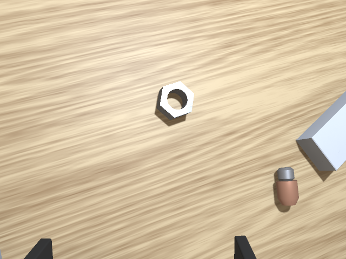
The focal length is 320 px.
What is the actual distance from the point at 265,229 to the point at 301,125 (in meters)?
0.12

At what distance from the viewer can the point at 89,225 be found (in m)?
0.29

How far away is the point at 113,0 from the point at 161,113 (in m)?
0.12

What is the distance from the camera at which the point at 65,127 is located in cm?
29.6

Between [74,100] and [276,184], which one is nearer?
[74,100]

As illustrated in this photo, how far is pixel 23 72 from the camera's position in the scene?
0.960 feet

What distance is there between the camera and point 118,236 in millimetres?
297

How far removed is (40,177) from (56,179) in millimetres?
14

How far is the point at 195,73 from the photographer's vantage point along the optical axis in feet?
1.11

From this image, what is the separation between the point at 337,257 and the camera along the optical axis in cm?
35.6

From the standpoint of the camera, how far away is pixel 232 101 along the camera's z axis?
34.5cm

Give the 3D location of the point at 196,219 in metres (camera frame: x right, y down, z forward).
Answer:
(0.024, 0.090, 0.319)

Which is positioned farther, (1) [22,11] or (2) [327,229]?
(2) [327,229]

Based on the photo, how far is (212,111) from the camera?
0.34m

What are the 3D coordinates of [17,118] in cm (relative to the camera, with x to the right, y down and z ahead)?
(-13.9, -0.9, 28.7)

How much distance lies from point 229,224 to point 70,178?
6.49 inches

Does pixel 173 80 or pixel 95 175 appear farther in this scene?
pixel 173 80

